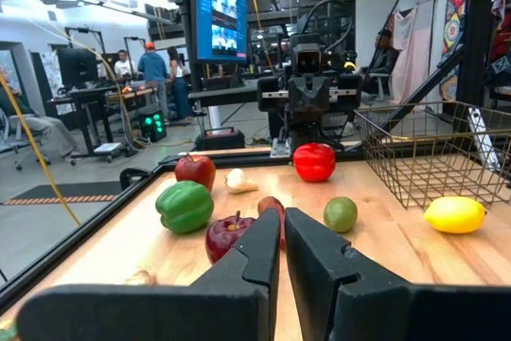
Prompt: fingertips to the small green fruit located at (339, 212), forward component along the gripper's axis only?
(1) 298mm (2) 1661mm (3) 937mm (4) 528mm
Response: 1

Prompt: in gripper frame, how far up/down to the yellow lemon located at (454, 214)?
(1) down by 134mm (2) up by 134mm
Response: 1

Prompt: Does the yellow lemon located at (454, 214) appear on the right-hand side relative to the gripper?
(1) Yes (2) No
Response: 1

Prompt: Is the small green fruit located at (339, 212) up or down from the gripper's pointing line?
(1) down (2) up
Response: 1

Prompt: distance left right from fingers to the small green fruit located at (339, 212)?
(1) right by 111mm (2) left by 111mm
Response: 1

